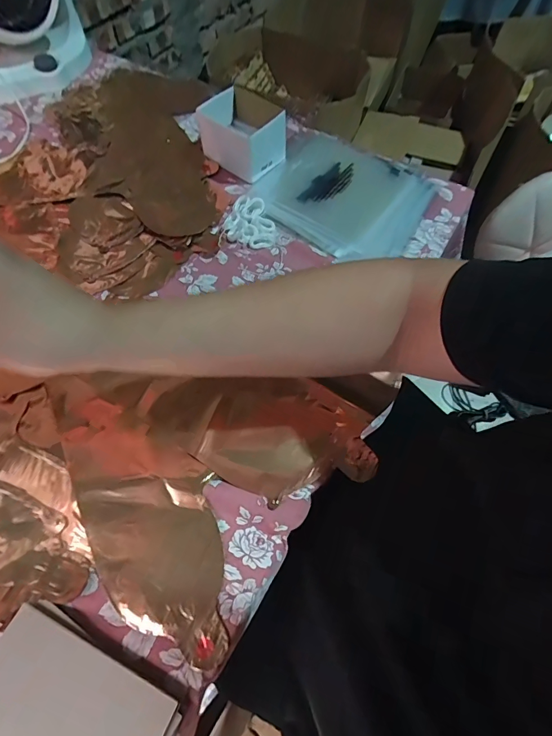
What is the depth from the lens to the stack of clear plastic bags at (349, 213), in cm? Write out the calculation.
Edge pixels: (264, 176), (401, 255)
True size across the view ≈ 25.7 cm
Size in pixels = √((401 - 264)² + (255 - 176)²) = 158 px
Focal length ≈ 380 px
Distance from the camera = focal length × true size / size in pixels = 380 × 25.7 / 158 = 61.8 cm
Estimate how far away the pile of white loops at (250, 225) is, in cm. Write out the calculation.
Edge pixels: (222, 231), (278, 231)
True size across the view ≈ 8.6 cm
Size in pixels = 278 - 222 = 56 px
Distance from the camera = focal length × true size / size in pixels = 380 × 8.6 / 56 = 58.4 cm
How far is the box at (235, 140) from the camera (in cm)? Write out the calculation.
Edge pixels: (240, 86), (240, 178)
True size across the view ≈ 15.4 cm
Size in pixels = 178 - 86 = 92 px
Distance from the camera = focal length × true size / size in pixels = 380 × 15.4 / 92 = 63.6 cm
